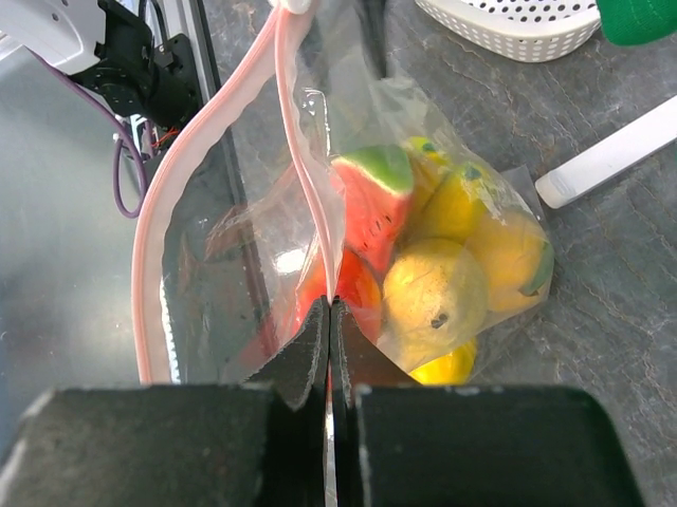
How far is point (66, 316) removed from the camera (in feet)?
1.836

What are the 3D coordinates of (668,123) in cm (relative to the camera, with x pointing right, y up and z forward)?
(26.1, 10.4, 32.2)

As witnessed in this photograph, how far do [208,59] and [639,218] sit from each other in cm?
50.6

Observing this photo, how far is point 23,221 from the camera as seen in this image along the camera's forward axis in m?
0.615

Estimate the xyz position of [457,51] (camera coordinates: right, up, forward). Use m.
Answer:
(0.121, 0.204, 0.411)

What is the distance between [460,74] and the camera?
40.8cm

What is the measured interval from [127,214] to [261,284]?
211mm

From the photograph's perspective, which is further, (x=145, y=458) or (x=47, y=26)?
(x=47, y=26)

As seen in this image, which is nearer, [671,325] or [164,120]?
[671,325]

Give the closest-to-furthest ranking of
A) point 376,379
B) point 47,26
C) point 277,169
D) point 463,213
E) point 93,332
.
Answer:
point 376,379, point 463,213, point 47,26, point 277,169, point 93,332

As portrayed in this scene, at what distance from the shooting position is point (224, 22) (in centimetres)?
52.5

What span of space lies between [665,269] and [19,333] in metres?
0.772

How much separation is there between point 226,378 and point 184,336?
0.075 meters

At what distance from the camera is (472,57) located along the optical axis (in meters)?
0.405

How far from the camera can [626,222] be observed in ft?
1.121

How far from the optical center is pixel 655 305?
12.90 inches

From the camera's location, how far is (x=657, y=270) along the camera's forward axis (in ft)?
1.083
